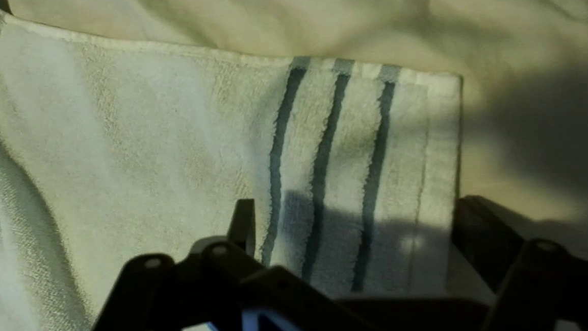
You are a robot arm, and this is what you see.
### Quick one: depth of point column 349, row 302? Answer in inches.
3.7 inches, roughly.

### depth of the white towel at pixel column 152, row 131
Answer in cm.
Maybe 23.6 centimetres.

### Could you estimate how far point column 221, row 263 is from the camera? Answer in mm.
The depth is 107 millimetres.

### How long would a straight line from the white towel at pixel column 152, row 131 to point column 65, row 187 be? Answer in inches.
Approximately 3.8 inches.

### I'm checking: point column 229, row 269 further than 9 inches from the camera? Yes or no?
No.

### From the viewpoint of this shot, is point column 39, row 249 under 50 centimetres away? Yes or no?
Yes.

